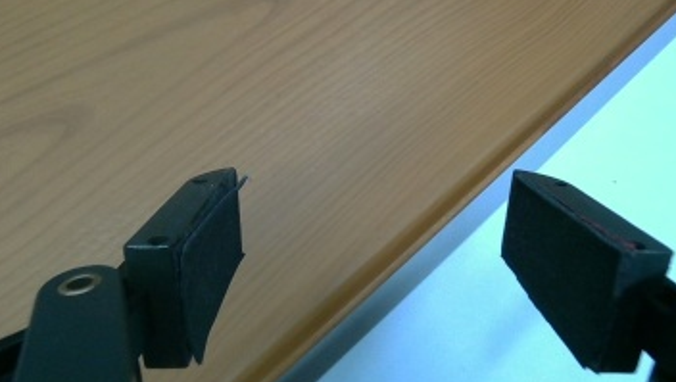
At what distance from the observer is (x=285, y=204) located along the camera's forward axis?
149 millimetres

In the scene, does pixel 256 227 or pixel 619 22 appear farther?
pixel 619 22

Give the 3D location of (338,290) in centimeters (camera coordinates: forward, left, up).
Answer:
(13.9, 0.0, -3.3)

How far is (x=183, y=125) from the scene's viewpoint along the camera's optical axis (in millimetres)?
159

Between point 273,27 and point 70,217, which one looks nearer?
point 70,217

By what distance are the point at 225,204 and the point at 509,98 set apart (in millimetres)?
133

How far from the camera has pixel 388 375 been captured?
131 millimetres

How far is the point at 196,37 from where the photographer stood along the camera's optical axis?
175 mm

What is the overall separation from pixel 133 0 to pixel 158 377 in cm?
15.6

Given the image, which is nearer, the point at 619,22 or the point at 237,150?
the point at 237,150

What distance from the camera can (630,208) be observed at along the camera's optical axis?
0.157 meters

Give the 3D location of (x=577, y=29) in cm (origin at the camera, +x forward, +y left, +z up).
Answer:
(18.8, -10.9, 7.4)

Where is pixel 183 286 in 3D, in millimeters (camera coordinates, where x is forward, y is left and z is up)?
(68, 25, -16)

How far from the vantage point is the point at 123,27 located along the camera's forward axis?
175 mm

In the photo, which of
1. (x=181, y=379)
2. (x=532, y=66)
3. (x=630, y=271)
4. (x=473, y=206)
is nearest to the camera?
(x=630, y=271)

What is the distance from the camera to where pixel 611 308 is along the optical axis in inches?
2.82

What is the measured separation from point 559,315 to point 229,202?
72 mm

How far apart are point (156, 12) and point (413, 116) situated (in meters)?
0.121

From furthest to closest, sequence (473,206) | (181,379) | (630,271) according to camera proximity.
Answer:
(473,206) > (181,379) > (630,271)

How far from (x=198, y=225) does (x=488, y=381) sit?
10.7 cm

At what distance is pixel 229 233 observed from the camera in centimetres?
9.0

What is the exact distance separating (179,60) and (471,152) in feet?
0.407

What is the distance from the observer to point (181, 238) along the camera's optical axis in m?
0.069
